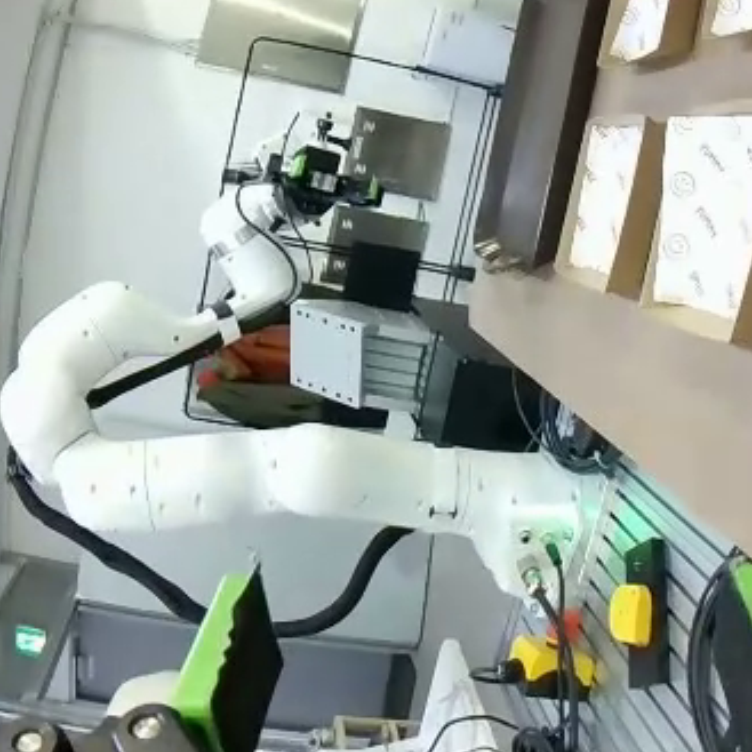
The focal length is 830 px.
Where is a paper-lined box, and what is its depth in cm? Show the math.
Position in the image: (618, 177)
Edge pixels: (595, 289), (634, 118)
Apparent span = sqrt((634 - 595)^2 + (289 - 118)^2) = 175 px
Real span ≈ 14.8 cm
Depth = focal length * real span / apparent span = 830 * 14.8 / 175 = 70.2 cm
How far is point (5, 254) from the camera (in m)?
3.736
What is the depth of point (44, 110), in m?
3.781
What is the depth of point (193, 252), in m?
4.356
